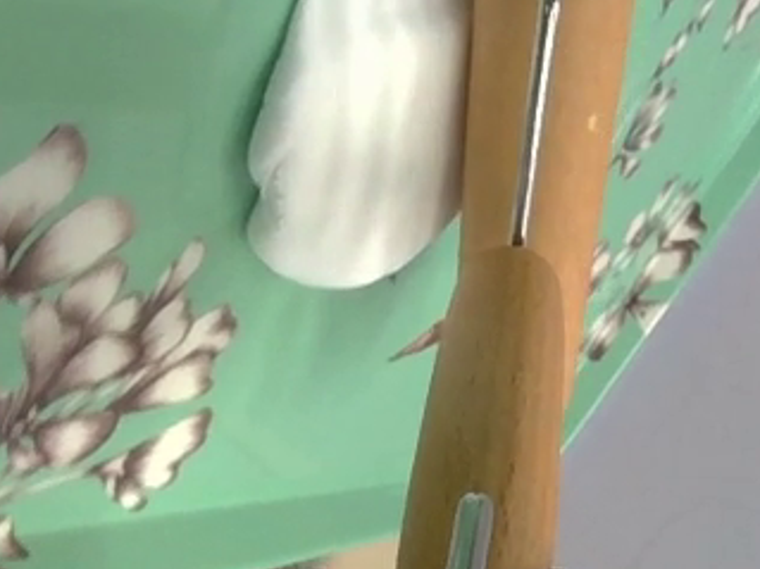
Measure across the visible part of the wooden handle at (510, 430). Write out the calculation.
Real size ≈ 2.3 cm
Endpoints: (424, 418), (561, 437)
Size in the image = √((561 − 424)² + (437 − 418)²) = 138 px
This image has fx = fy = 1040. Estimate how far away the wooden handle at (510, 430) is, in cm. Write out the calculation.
Distance from the camera = focal length × real size / size in the image = 1040 × 2.3 / 138 = 17.3 cm
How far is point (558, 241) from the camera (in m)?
0.214
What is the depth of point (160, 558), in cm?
25.2
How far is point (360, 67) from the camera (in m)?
0.196
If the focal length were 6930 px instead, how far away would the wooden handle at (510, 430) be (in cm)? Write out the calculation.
Distance from the camera = focal length × real size / size in the image = 6930 × 2.3 / 138 = 115.5 cm
